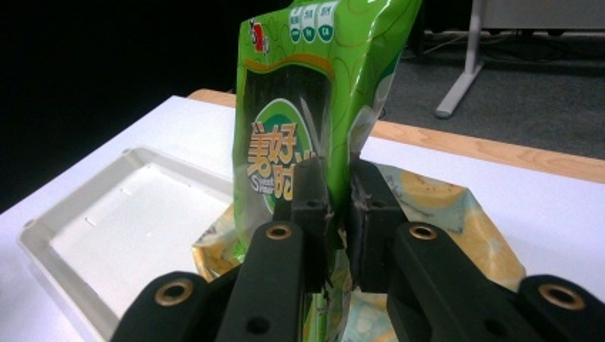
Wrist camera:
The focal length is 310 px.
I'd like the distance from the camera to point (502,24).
137.5 centimetres

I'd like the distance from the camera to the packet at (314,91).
10.3 centimetres

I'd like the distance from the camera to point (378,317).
26.3 centimetres

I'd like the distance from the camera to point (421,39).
171.3 centimetres

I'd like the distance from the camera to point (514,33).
169.8 centimetres

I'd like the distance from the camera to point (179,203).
44.5 centimetres

